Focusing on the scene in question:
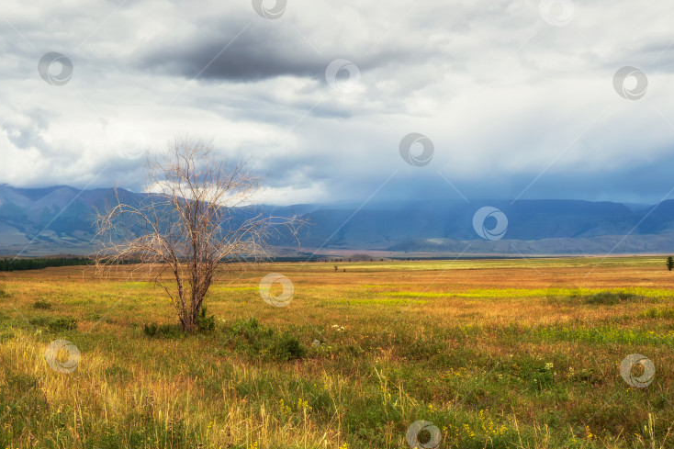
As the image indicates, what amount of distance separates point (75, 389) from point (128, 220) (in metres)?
8.94

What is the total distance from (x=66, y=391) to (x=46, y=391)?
46 centimetres

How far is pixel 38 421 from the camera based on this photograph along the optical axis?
525 centimetres

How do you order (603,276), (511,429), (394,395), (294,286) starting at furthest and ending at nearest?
(603,276) → (294,286) → (394,395) → (511,429)

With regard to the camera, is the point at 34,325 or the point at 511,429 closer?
the point at 511,429

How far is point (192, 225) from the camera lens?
15.6 meters

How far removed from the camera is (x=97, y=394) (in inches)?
249

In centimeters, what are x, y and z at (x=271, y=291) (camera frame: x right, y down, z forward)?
(-764, 782, 4885)

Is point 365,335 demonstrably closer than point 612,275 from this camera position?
Yes

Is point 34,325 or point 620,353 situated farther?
point 34,325

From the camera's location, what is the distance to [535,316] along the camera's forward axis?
21470 millimetres

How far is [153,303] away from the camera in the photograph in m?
30.7

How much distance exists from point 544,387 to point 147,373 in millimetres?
9160

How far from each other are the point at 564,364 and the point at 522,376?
1.37m

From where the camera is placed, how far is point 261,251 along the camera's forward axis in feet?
51.2

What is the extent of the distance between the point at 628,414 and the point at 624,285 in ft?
154

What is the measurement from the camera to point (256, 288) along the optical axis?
53.3 m

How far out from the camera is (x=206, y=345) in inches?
551

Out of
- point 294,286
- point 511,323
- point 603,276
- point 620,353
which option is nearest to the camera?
point 620,353

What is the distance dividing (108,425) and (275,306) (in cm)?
2645

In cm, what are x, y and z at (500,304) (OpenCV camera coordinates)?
(1119, 550, 2912)

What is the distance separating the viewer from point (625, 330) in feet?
52.2

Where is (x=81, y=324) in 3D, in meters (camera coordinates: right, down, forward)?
(-11.56, 4.54, 18.82)
